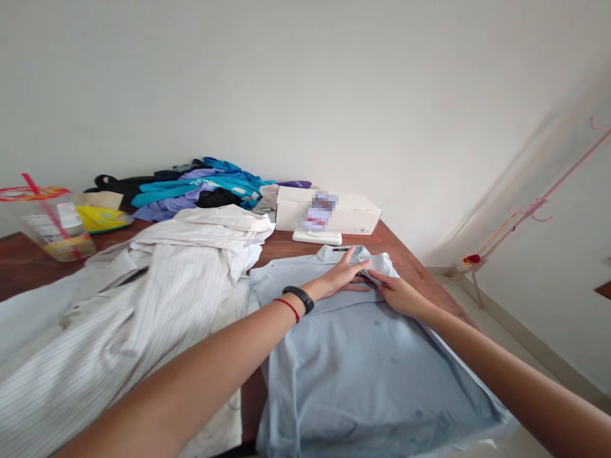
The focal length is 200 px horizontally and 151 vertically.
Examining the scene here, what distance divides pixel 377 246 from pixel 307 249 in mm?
241

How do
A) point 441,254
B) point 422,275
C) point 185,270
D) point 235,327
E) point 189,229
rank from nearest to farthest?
point 235,327, point 185,270, point 189,229, point 422,275, point 441,254

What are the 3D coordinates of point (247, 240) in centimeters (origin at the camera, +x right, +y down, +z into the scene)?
(-13.4, 3.5, 49.3)

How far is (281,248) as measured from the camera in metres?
0.565

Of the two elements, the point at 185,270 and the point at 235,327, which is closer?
the point at 235,327

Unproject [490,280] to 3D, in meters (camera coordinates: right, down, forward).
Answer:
(1.250, 0.467, 1.178)

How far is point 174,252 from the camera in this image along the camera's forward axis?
1.279ft

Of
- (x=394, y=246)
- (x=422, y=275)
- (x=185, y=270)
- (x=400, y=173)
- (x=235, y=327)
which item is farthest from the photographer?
(x=400, y=173)

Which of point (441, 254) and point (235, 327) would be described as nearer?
point (235, 327)

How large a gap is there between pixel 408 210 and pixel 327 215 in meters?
0.905

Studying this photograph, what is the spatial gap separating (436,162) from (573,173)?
59.3cm

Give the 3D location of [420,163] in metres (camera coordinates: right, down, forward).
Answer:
(0.650, -0.493, 1.023)

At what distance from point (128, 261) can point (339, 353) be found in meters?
0.388

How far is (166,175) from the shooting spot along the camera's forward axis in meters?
0.797

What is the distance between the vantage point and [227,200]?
74.0cm

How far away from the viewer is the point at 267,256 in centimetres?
51.9

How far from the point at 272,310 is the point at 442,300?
0.387 meters

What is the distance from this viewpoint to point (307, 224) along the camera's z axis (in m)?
0.565

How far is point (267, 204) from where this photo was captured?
0.763 meters

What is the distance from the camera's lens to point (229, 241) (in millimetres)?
448

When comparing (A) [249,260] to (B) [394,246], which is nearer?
(A) [249,260]

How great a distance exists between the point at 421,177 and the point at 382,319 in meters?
1.091

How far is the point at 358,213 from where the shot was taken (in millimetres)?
631
